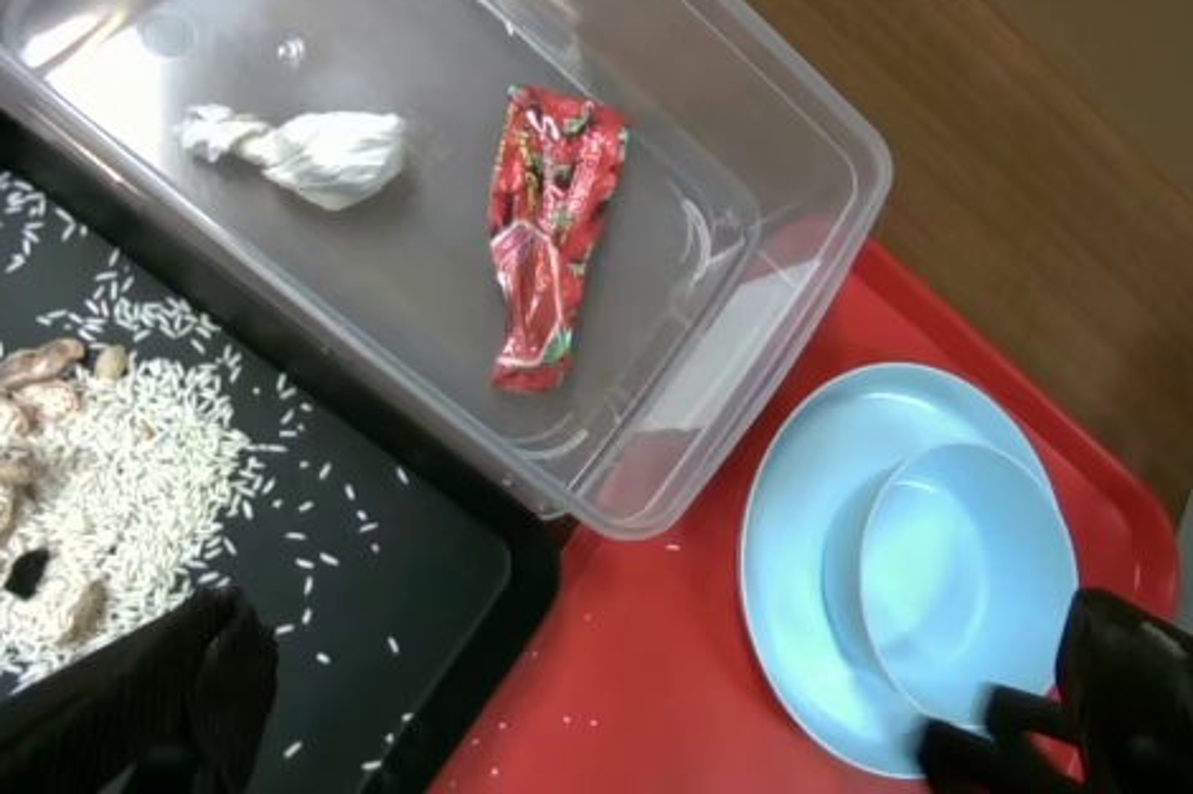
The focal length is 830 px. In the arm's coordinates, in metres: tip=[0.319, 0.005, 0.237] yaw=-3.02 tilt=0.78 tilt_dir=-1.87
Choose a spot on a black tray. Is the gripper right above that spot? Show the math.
Black tray: pixel (453, 589)
Spot straight below the gripper: (424, 566)
Gap right in the picture ≈ 0.011 m
Gap up in the picture ≈ -0.008 m
Picture right, in the arm's axes = (cos(yaw), sin(yaw)) = (cos(-3.02), sin(-3.02)) = (-0.993, -0.121)
Picture up, in the arm's axes = (-sin(yaw), cos(yaw)) = (0.121, -0.993)
Move = gap right * picture right + gap up * picture up = 0.011 * (-0.993, -0.121) + (-0.008) * (0.121, -0.993) = (-0.012, 0.007) m
Target = tip + move = (0.319, 0.005) + (-0.012, 0.007) = (0.307, 0.012) m
Distance to move = sqrt((-0.012)^2 + 0.007^2) = 0.014 m
Lined up (within 0.02 m)? 0.014 < 0.02, so yes
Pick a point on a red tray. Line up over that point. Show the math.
Red tray: pixel (633, 706)
Spot straight below the gripper: (424, 566)
Gap right in the picture ≈ 0.087 m
Gap up in the picture ≈ -0.055 m
Picture right, in the arm's axes = (cos(yaw), sin(yaw)) = (cos(-3.02), sin(-3.02)) = (-0.993, -0.121)
Picture up, in the arm's axes = (-sin(yaw), cos(yaw)) = (0.121, -0.993)
Move = gap right * picture right + gap up * picture up = 0.087 * (-0.993, -0.121) + (-0.055) * (0.121, -0.993) = (-0.093, 0.044) m
Target = tip + move = (0.319, 0.005) + (-0.093, 0.044) = (0.226, 0.049) m
Distance to move = sqrt((-0.093)^2 + 0.044^2) = 0.103 m
Lined up before moving (within 0.02 m)? 0.103 >= 0.02, so no
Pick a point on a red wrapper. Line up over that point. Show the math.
Red wrapper: pixel (559, 156)
Spot straight below the gripper: (424, 566)
Gap right in the picture ≈ 0.042 m
Gap up in the picture ≈ 0.174 m
Picture right, in the arm's axes = (cos(yaw), sin(yaw)) = (cos(-3.02), sin(-3.02)) = (-0.993, -0.121)
Picture up, in the arm's axes = (-sin(yaw), cos(yaw)) = (0.121, -0.993)
Move = gap right * picture right + gap up * picture up = 0.042 * (-0.993, -0.121) + 0.174 * (0.121, -0.993) = (-0.021, -0.178) m
Target = tip + move = (0.319, 0.005) + (-0.021, -0.178) = (0.298, -0.173) m
Distance to move = sqrt((-0.021)^2 + (-0.178)^2) = 0.179 m
Lined up before moving (within 0.02 m)? 0.179 >= 0.02, so no
